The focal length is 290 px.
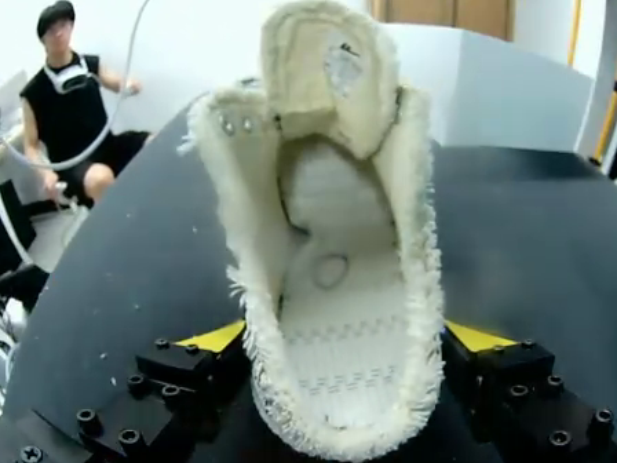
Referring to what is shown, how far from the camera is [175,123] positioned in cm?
41.7

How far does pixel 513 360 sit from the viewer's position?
0.060 meters

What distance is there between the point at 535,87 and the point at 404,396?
1.284ft

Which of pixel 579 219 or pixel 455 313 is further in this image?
pixel 579 219

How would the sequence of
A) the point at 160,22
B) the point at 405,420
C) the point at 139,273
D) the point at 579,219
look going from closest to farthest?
the point at 405,420 < the point at 139,273 < the point at 579,219 < the point at 160,22

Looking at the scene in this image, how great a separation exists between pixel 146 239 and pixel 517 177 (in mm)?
355

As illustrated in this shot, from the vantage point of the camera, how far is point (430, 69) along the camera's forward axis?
0.970ft

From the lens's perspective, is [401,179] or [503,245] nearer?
[401,179]

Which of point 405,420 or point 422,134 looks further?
point 422,134

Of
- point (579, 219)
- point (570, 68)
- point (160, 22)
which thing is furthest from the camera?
point (160, 22)

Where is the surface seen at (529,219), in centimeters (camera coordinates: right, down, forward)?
(18.4, -0.9, 19.3)

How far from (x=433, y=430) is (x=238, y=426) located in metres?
0.080

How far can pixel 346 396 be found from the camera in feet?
0.276

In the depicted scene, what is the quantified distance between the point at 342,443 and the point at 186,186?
24.3 centimetres

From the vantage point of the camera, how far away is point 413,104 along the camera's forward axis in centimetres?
9.7

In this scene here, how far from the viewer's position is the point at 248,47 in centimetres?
122.6

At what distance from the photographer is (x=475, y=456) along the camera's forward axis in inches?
3.04

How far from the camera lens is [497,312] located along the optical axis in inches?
5.21

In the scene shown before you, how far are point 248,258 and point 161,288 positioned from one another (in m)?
0.097

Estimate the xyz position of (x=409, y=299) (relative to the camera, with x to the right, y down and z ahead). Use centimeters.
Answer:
(3.3, 2.3, 8.9)

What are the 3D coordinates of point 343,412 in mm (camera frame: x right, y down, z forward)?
(9, 57, 78)

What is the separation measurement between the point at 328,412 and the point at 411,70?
1.344 ft

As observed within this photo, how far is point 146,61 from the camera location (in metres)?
1.217
